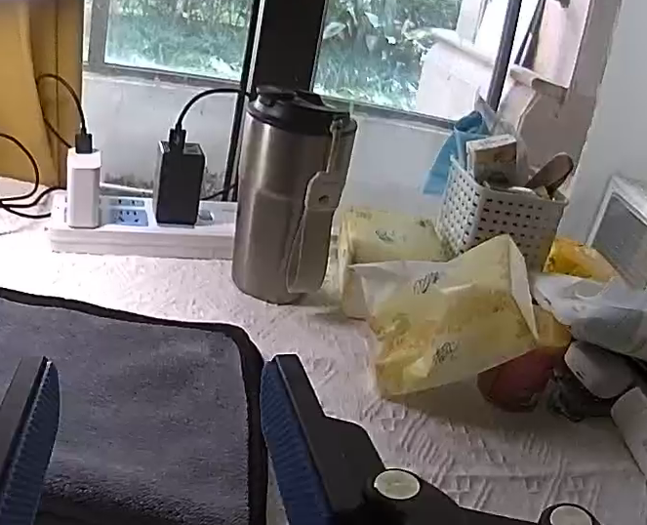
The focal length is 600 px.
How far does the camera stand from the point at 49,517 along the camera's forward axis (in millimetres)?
264

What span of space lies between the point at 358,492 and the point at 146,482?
0.752 ft

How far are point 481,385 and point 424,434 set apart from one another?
7.7 cm

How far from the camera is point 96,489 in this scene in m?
0.26

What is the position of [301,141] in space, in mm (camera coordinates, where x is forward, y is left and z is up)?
(431, 15, 87)

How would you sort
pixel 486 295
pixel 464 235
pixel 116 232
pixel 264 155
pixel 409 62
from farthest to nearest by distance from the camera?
pixel 409 62 → pixel 464 235 → pixel 116 232 → pixel 264 155 → pixel 486 295

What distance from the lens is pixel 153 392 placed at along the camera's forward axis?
356 millimetres

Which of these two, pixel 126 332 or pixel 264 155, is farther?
pixel 264 155

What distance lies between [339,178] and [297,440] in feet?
1.19

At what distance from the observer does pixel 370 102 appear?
250.3cm

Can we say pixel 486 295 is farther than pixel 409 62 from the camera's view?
No

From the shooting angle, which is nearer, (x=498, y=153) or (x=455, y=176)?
(x=498, y=153)

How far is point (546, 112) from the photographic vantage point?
2130 mm

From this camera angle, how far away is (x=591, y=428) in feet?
1.41

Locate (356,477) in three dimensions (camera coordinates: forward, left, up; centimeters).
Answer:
(8.7, -0.6, -3.2)

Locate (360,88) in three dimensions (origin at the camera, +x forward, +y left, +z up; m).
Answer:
(2.459, -0.174, 0.717)

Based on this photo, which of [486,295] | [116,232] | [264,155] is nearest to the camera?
[486,295]

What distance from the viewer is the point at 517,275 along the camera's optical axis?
40.0 centimetres

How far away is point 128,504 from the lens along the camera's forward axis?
26.5 centimetres

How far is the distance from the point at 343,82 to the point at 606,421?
2156 mm

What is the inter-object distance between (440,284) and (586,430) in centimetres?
17.8

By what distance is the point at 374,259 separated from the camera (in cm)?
49.4

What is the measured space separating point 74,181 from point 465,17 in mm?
2264
